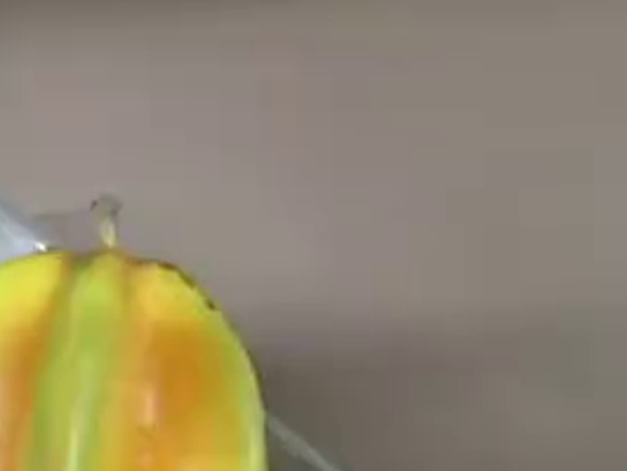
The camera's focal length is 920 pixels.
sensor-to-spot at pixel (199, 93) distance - 0.373m.
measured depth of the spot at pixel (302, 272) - 0.372m.
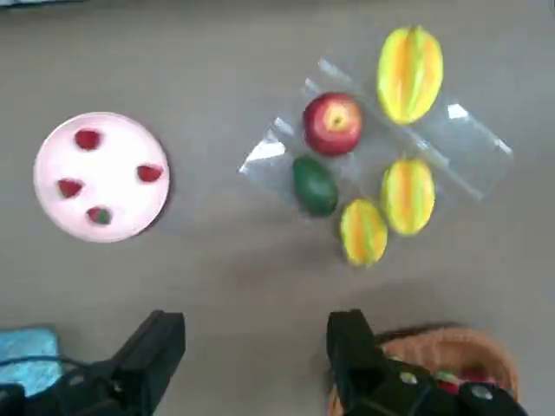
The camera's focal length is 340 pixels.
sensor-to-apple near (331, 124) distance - 0.410m.
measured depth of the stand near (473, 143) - 0.597m.
